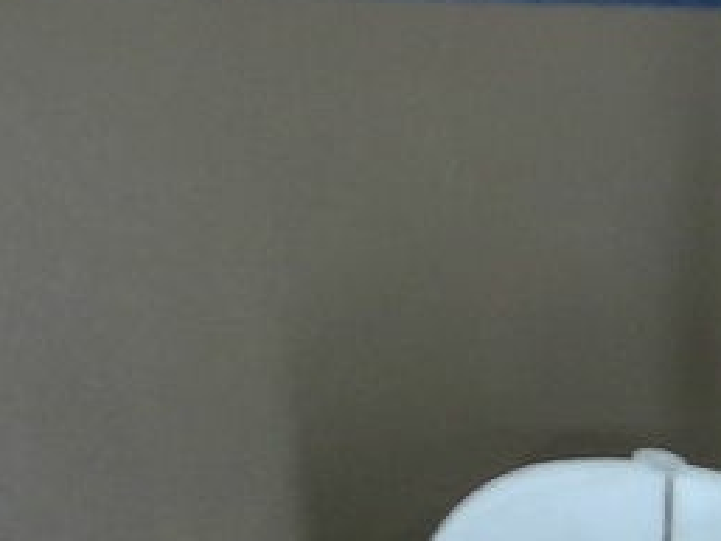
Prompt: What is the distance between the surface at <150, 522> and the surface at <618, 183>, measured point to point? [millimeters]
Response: I'd say 66 mm.

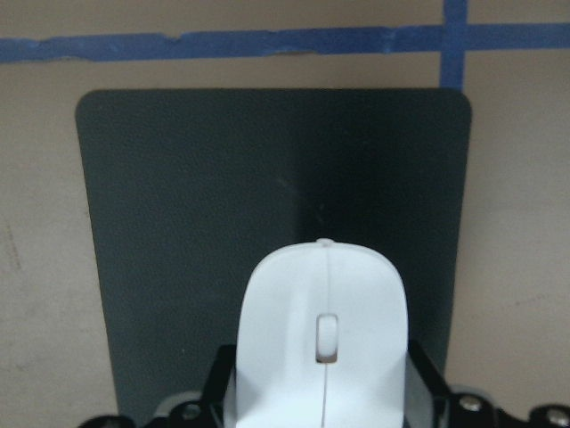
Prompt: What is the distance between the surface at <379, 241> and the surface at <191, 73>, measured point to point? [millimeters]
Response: I'd say 108 mm.

